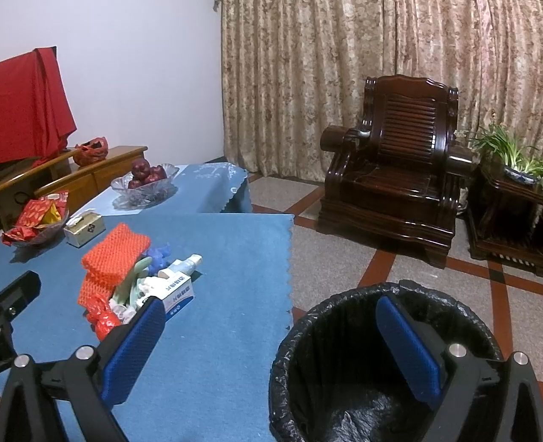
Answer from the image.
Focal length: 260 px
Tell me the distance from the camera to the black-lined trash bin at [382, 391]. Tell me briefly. About 1.3 feet from the camera.
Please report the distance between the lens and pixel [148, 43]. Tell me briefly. It's roughly 5.4 feet from the lens.
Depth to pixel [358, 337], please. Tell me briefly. Depth: 1.3 feet.
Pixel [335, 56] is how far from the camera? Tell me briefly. The camera is 6.0 feet from pixel [335, 56].
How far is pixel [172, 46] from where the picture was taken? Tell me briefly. Depth: 6.1 feet.
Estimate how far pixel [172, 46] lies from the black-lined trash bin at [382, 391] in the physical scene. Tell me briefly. Somewhere around 8.7 feet.
